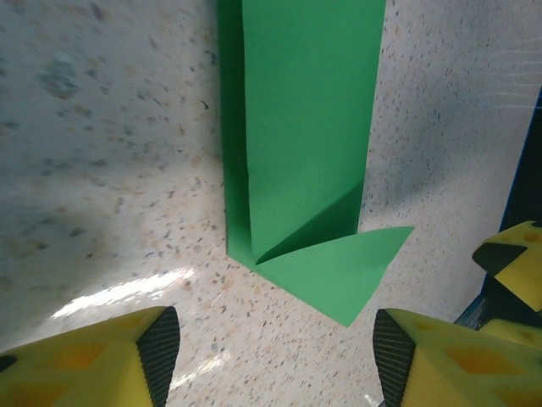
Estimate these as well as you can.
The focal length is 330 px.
Projected onto the approach axis, the distance from the fingertips to the thin bright green paper sheet at pixel <300, 58> comes to 3.0 inches.
Centering the claw on the thin bright green paper sheet at pixel <300, 58> means moving it 0.4 inches to the right and 2.5 inches up.
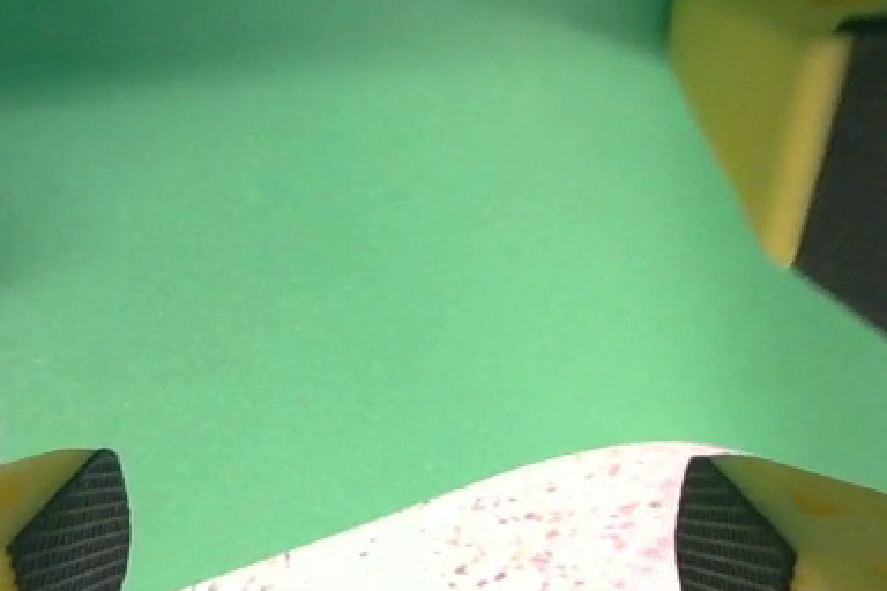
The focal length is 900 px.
Projected onto the approach axis, the distance from the fingertips to the thin bright green paper sheet at pixel <366, 227> comes to 2.2 inches.
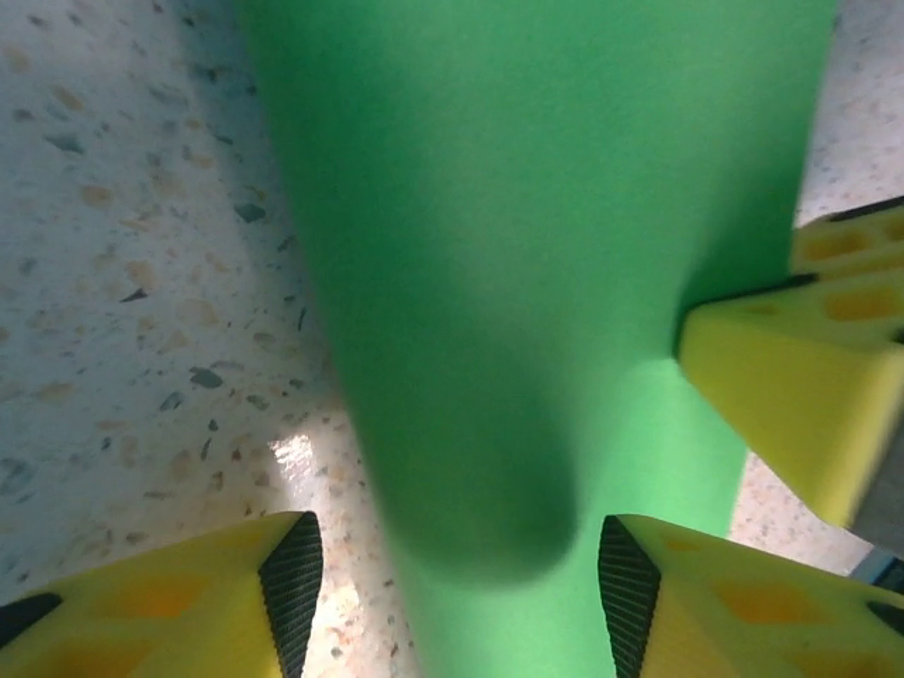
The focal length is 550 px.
Projected onto the approach axis, the distance from the fingertips to the thin bright green paper sheet at pixel <485, 335> comes to 0.5 inches.
